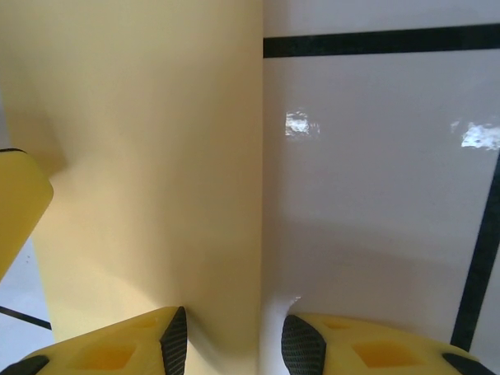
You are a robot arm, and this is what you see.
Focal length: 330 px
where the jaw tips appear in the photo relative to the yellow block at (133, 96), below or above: below
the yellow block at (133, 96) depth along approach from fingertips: 1.0cm
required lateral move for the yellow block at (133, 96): left
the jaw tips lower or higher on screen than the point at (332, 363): higher
